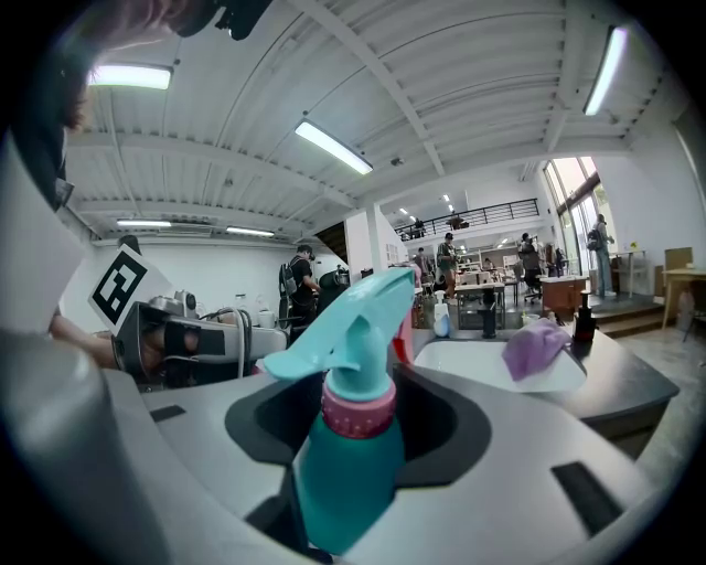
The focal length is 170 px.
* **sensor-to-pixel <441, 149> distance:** 198 cm.
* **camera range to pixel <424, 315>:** 282 cm.
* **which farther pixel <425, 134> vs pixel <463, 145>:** Pixel <463, 145>.
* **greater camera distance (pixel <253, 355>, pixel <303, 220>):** Pixel <303, 220>.
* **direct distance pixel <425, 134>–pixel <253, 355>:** 254 cm.
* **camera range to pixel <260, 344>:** 13 cm.
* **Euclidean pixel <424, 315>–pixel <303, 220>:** 373 cm.
